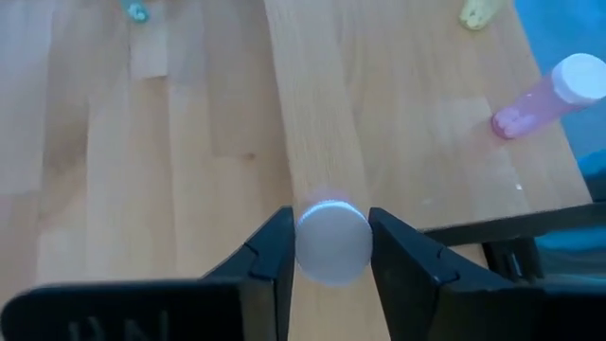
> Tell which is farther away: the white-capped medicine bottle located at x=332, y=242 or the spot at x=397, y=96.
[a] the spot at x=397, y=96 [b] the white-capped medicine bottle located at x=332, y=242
[a] the spot at x=397, y=96
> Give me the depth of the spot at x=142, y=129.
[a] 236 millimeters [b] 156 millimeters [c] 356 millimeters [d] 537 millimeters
[c] 356 millimeters
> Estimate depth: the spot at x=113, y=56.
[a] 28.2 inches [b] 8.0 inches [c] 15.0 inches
[c] 15.0 inches
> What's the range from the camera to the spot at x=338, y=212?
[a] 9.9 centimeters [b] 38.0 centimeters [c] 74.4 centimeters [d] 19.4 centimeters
[a] 9.9 centimeters
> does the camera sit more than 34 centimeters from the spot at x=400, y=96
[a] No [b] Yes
[a] No
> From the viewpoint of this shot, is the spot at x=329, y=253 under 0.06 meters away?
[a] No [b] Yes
[a] No
